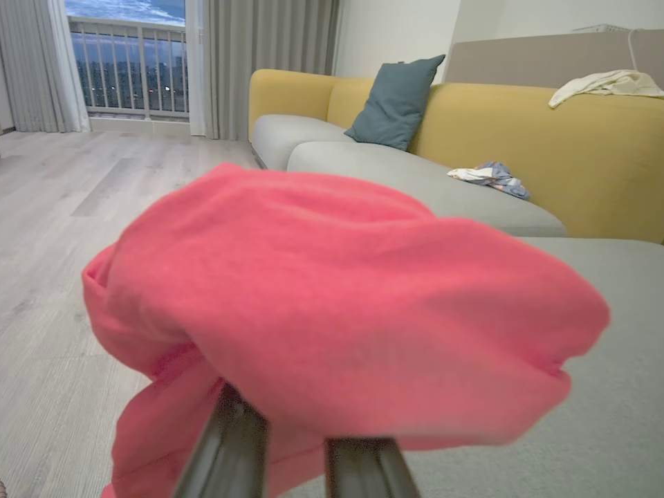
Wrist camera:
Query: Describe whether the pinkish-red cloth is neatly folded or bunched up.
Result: bunched up
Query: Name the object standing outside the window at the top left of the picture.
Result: a balcony railing
Query: From this vantage point, how far off is the yellow backrest seen at <579, 153> (m)? Tell me briefly.
Result: Its depth is about 1.1 meters.
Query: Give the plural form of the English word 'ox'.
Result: oxen
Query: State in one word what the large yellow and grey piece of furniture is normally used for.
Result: sitting
